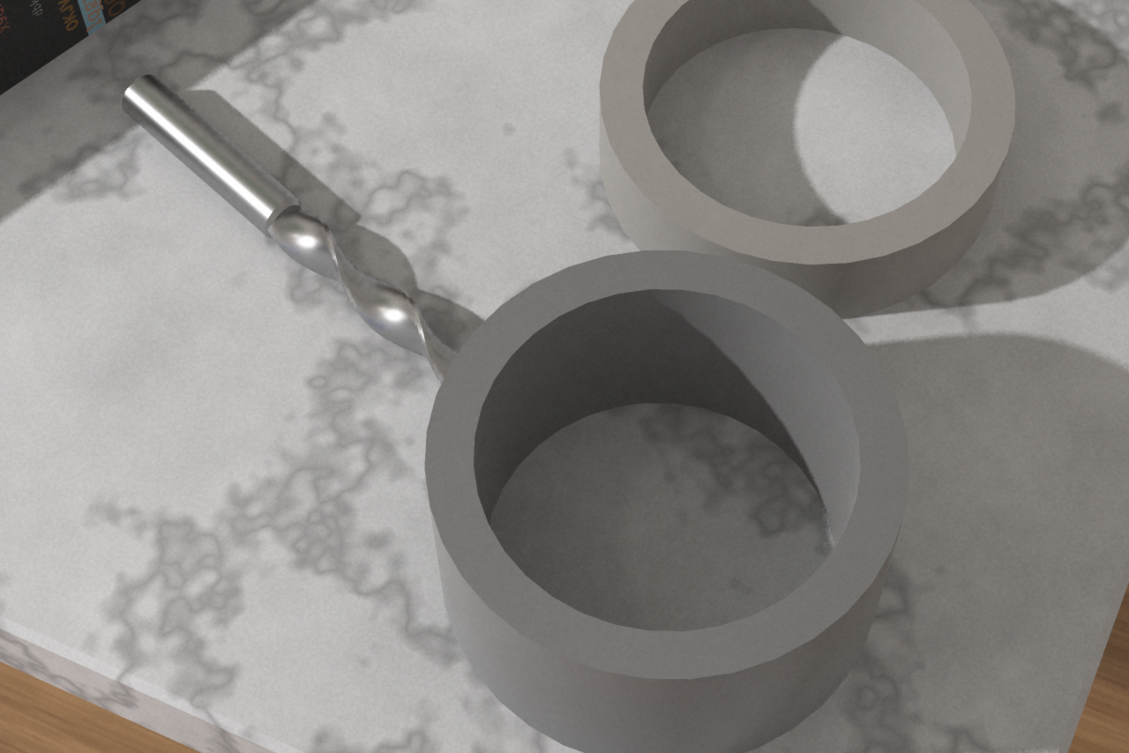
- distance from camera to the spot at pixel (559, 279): 17 inches.
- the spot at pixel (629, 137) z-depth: 19 inches.
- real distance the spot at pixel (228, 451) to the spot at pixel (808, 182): 6 inches.
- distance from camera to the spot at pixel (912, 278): 19 inches.
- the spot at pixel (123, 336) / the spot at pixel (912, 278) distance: 7 inches.
